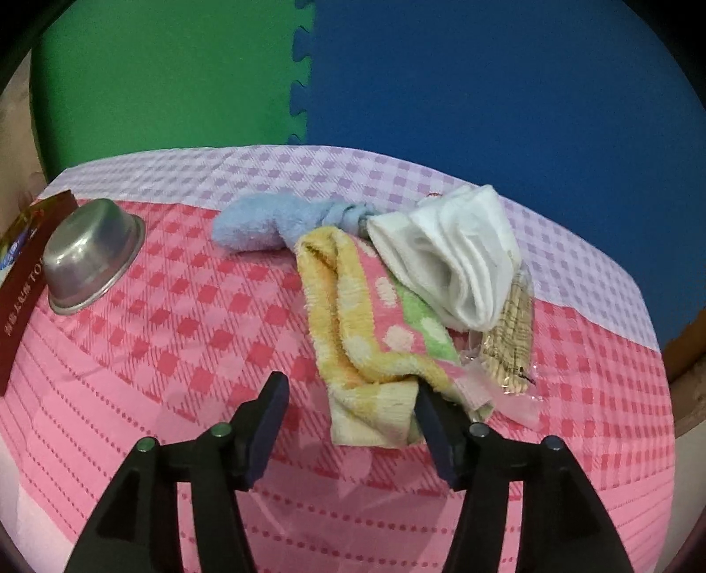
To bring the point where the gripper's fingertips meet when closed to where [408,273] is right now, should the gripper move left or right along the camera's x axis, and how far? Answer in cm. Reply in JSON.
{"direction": "right", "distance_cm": 2.9}

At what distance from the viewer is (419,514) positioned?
101 mm

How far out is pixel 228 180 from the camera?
245 mm

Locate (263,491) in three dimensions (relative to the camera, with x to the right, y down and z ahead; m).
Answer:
(-0.040, 0.089, 0.102)

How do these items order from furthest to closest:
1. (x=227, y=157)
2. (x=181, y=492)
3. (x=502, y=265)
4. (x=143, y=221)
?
(x=227, y=157) → (x=143, y=221) → (x=502, y=265) → (x=181, y=492)

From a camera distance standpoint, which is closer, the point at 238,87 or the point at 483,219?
the point at 483,219

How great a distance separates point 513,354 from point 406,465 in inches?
3.76

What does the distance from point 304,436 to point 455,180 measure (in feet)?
0.99

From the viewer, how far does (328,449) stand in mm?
119

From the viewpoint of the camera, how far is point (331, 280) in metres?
0.13

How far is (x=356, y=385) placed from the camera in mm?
108

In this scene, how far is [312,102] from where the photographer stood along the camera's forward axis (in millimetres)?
254

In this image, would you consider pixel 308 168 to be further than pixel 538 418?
Yes

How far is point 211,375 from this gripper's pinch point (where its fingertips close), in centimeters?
7.6

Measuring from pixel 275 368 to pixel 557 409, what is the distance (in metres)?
0.19

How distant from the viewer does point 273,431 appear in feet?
0.30

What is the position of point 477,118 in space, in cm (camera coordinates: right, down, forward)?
(14.4, -20.5, 22.2)

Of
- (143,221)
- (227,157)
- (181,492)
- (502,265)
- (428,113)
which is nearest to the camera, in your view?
(181,492)

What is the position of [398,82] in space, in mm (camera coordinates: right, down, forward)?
(55, -239, 216)

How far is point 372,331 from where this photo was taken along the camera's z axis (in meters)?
0.11

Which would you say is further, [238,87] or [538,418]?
[238,87]

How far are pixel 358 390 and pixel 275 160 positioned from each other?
273mm

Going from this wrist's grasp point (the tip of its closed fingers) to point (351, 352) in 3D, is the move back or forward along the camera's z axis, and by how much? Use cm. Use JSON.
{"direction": "back", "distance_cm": 2.0}

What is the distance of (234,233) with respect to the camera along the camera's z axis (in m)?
0.17

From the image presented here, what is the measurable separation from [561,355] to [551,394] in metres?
0.04

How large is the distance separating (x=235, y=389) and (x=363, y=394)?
0.07m

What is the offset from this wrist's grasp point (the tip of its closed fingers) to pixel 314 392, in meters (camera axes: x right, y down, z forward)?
(-0.018, 0.009, 0.006)
